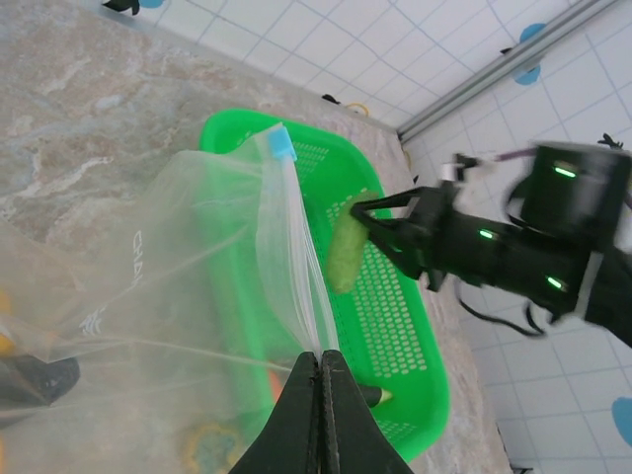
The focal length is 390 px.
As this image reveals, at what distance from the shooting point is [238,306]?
1.053ft

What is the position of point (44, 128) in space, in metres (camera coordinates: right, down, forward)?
(-0.250, -0.102, 0.355)

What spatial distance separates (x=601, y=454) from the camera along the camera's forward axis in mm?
632

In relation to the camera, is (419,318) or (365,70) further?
(365,70)

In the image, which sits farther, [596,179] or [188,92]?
[188,92]

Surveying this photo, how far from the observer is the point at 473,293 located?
31.28 inches

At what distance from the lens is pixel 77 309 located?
0.317m

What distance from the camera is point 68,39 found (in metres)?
0.406

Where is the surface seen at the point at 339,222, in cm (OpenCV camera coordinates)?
(2.5, -1.7, 39.8)

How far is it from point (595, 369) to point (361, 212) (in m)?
0.555

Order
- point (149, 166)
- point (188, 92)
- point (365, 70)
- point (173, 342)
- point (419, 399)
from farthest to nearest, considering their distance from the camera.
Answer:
point (365, 70) → point (188, 92) → point (419, 399) → point (149, 166) → point (173, 342)

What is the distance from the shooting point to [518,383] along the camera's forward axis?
72.6 cm

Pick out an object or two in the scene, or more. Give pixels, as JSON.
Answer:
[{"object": "thin transparent plastic bag", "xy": [148, 267]}]

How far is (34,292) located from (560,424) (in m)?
0.805

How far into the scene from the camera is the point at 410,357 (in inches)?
18.61

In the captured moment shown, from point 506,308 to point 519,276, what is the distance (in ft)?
1.670

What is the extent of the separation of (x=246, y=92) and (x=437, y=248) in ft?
1.260

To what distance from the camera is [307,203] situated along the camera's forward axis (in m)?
0.560
